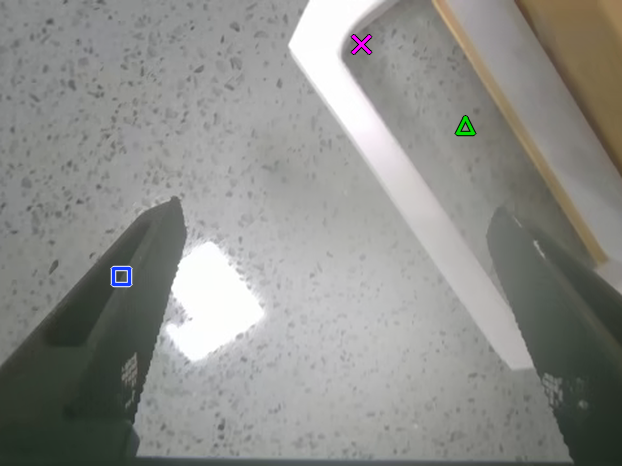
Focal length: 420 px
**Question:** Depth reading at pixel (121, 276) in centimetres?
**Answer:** about 9.5 cm

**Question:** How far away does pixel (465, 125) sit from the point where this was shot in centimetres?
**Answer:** about 17.4 cm

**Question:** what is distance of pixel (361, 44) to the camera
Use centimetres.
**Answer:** about 17.0 cm

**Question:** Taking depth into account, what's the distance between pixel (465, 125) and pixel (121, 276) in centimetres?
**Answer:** about 14.4 cm

